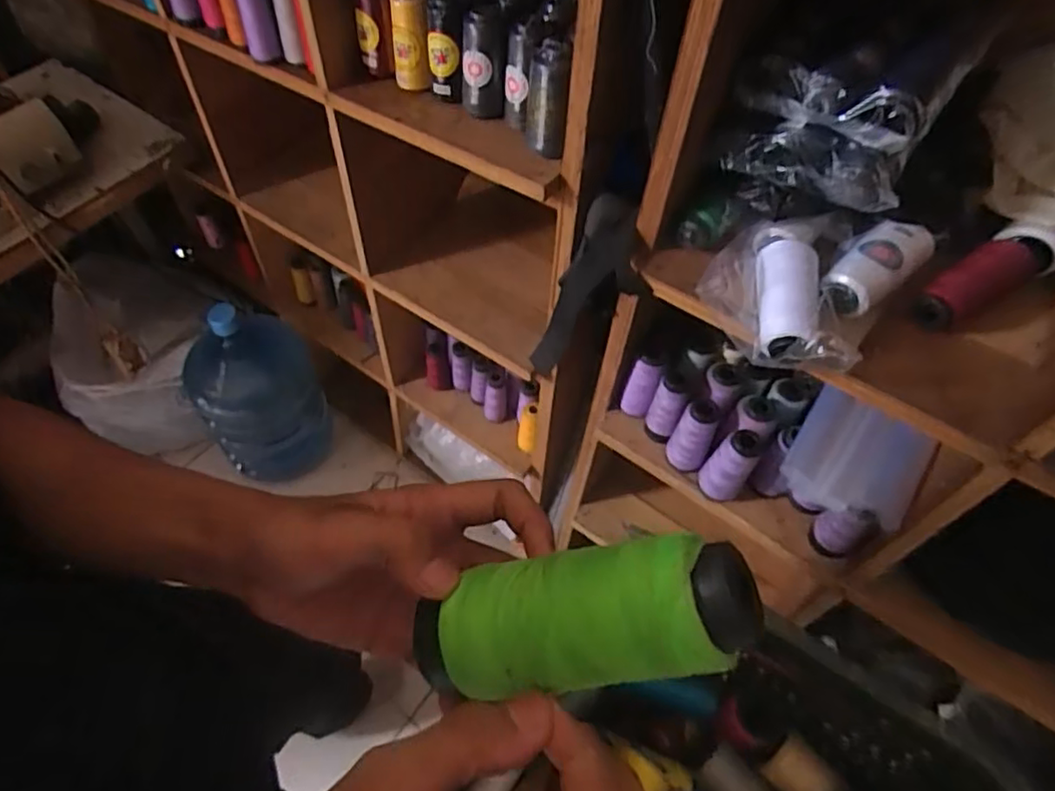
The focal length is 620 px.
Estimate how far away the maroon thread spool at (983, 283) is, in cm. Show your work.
Edges: (917, 321), (1040, 243)
True span ≈ 12.8 cm
Span in the image = √((1040 − 917)² + (321 − 243)²) = 146 px
Distance = focal length × true span / span in the image = 620 × 12.8 / 146 = 54.4 cm
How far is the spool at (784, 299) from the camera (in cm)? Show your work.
Edges: (780, 238), (780, 360)
True span ≈ 10.5 cm
Span in the image = 360 − 238 = 122 px
Distance = focal length × true span / span in the image = 620 × 10.5 / 122 = 53.4 cm
